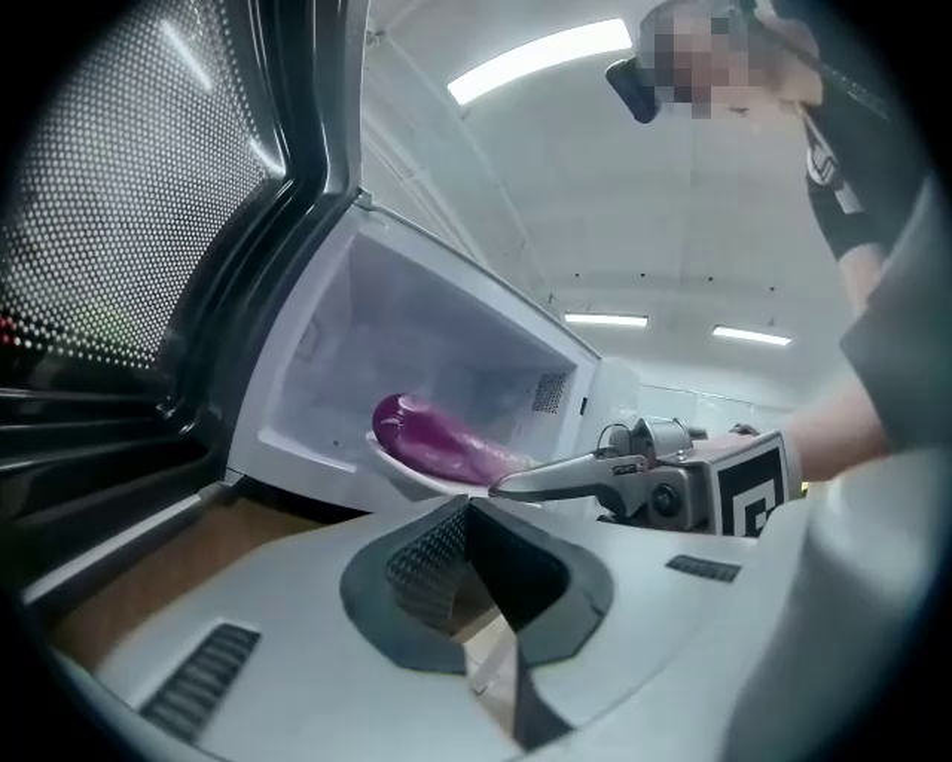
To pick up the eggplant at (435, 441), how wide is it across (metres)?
About 0.043m, judging by the image.
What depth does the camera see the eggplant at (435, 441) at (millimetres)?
It's about 147mm away.
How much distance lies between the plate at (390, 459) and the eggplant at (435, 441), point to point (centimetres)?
Roughly 3.1cm in a straight line.
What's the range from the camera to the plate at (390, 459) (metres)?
Approximately 0.132m.
